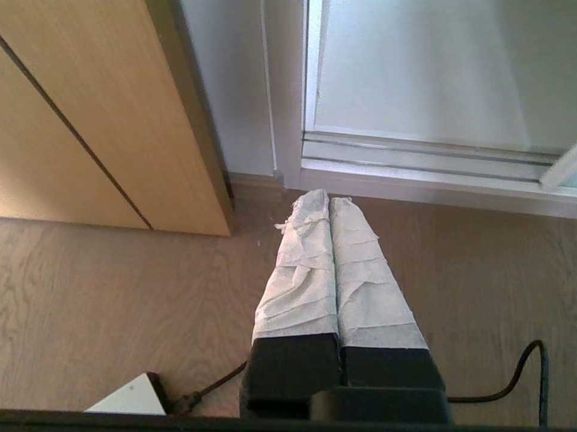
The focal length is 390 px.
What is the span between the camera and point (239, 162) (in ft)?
2.355

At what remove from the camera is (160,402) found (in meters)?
0.591

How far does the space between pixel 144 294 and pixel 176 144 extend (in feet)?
1.131

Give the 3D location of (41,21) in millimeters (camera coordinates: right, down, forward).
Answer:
(-215, -170, 341)

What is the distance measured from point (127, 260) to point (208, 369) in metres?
0.257

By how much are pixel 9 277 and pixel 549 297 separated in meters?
0.996

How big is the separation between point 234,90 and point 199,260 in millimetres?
334

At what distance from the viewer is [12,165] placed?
56.7 cm

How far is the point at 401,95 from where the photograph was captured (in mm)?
826

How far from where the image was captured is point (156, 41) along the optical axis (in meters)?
0.348

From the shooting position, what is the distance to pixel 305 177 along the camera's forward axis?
30.89 inches

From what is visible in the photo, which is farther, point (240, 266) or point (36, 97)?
point (240, 266)

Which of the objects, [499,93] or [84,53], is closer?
[84,53]

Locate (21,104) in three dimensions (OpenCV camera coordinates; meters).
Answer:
(-0.301, -0.126, 0.440)

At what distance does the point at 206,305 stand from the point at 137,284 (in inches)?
5.37

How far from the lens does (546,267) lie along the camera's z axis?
2.423ft

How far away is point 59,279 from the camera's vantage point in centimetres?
71.8

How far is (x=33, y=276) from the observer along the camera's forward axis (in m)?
0.720

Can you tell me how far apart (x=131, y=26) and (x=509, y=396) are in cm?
74.1

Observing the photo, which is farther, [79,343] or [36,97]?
[79,343]

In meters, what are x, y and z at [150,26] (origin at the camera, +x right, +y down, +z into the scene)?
(-0.118, -0.162, 0.335)
